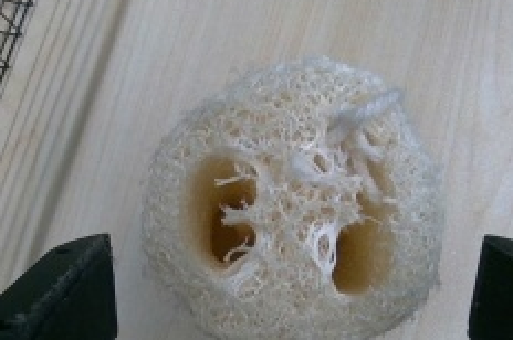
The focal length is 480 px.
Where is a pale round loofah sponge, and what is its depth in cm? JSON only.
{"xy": [292, 226], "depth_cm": 9.7}
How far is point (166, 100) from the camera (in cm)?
18.2
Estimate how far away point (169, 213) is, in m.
0.099
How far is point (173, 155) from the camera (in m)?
0.098
